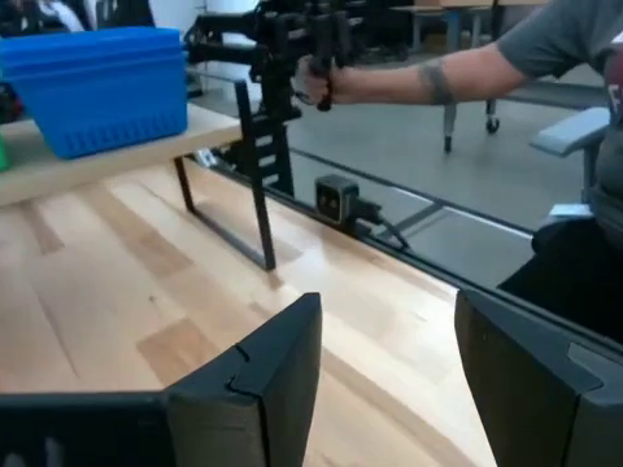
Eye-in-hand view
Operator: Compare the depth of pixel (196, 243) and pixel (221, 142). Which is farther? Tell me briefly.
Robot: That would be pixel (196, 243).
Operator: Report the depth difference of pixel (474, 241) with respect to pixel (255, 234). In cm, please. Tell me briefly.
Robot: by 158.0 centimeters
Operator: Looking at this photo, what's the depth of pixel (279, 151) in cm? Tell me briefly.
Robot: It's about 94.4 centimeters away.
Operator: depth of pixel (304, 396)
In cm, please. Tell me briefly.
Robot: Its depth is about 8.5 centimeters.
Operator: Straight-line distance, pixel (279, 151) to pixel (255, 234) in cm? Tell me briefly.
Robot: It comes to 48.3 centimeters.
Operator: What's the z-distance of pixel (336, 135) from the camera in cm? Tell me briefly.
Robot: That's 374.6 centimeters.
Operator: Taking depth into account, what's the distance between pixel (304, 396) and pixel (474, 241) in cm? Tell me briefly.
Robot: It's about 215.9 centimeters.
